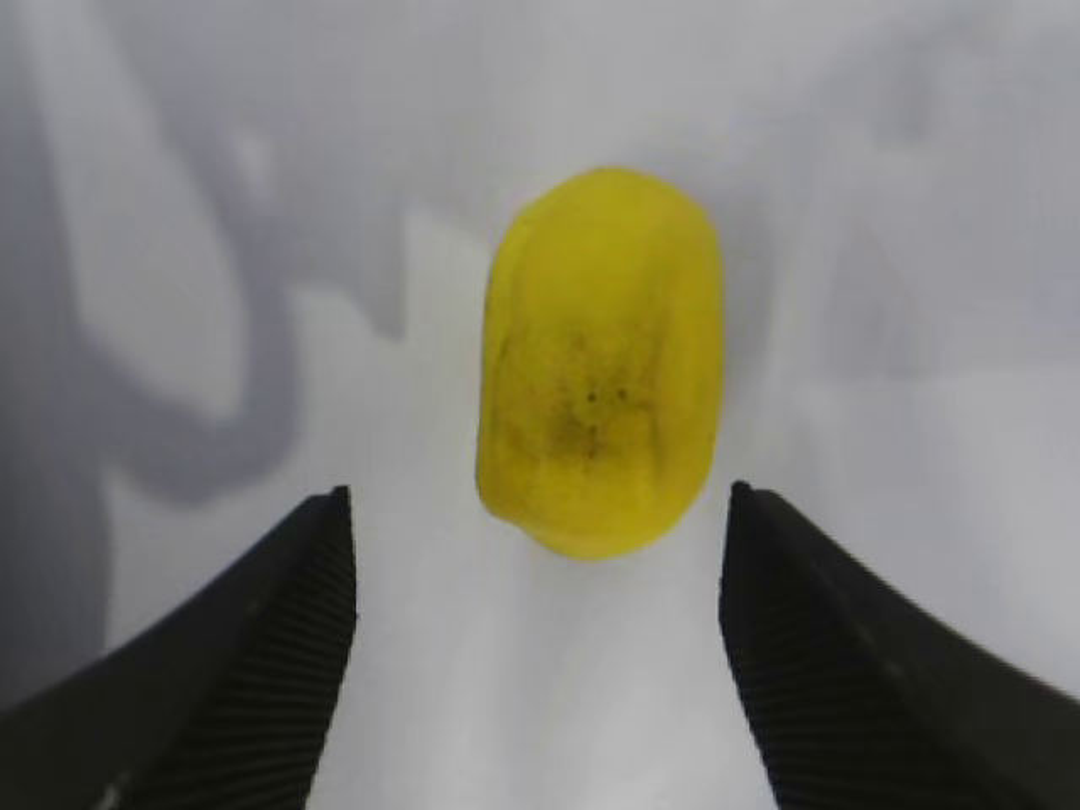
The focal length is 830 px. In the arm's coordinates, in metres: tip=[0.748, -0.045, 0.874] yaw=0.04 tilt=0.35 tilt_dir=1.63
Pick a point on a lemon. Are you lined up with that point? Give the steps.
Lemon: at (603, 361)
Going straight down, the gripper lands at: (534, 521)
Error right in the image ≈ 0.011 m
Error up in the image ≈ 0.027 m
Image right, in the arm's axes = (cos(yaw), sin(yaw)) = (cos(0.04), sin(0.04)) = (0.999, 0.040)
Image up, in the arm's axes = (-sin(yaw), cos(yaw)) = (-0.040, 0.999)
Move = error right × image right + error up × image up = 0.011 × (0.999, 0.040) + 0.027 × (-0.040, 0.999) = (0.010, 0.027) m
Goal = tip + move = (0.748, -0.045) + (0.010, 0.027) = (0.758, -0.018) m
Distance to move = √(0.010² + 0.027²) = 0.029 m
Lined up (within 0.02 m)? 0.029 ≥ 0.02, so no
